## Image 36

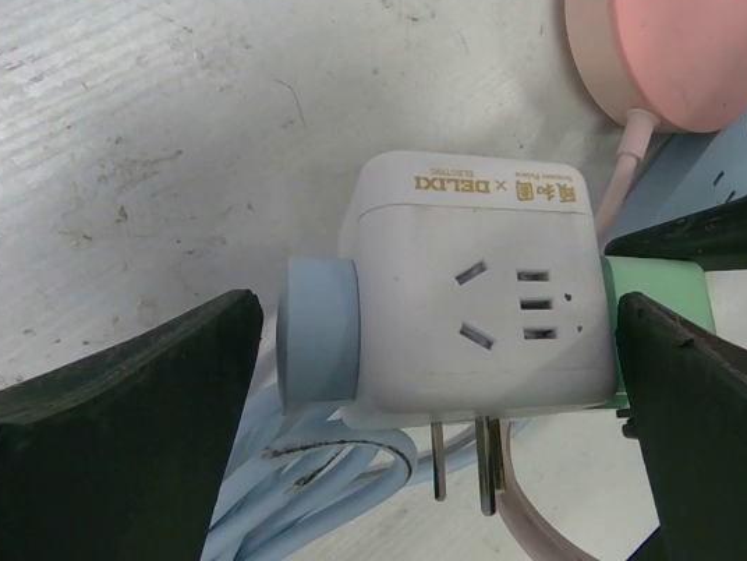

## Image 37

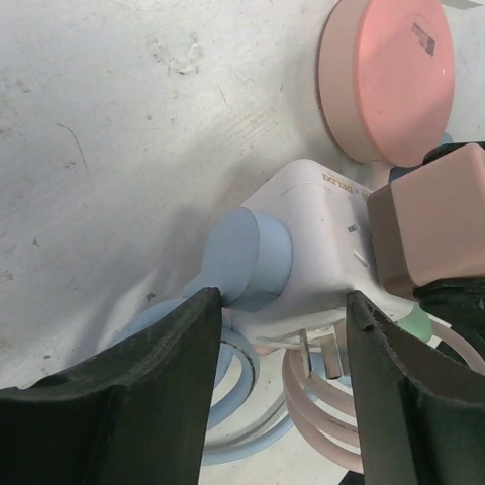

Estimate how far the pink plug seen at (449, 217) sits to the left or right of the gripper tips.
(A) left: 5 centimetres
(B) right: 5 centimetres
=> (B) right: 5 centimetres
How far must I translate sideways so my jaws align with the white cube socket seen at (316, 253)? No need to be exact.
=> right: 1 centimetre
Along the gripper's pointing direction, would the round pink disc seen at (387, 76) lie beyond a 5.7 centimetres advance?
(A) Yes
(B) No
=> (A) Yes
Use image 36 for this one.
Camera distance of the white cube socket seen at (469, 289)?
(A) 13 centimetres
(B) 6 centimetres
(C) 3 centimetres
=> (A) 13 centimetres
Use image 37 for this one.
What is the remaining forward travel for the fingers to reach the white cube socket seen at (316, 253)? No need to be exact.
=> 1 centimetre
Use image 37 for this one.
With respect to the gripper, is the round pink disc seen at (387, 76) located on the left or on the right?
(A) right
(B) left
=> (A) right
